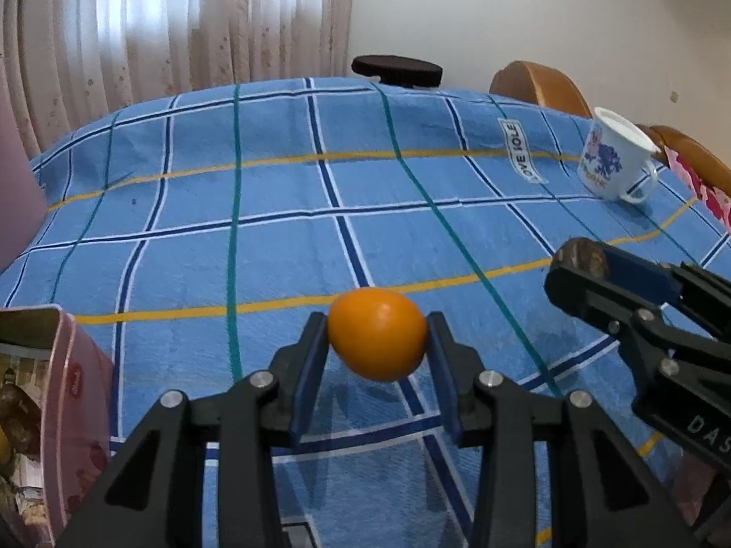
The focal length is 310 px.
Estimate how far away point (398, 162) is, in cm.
29.1
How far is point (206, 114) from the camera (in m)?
0.258
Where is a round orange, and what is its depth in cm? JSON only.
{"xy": [375, 329], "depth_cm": 10.0}
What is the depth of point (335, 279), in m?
0.180
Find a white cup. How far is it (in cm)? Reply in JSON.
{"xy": [618, 149], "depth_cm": 26.6}
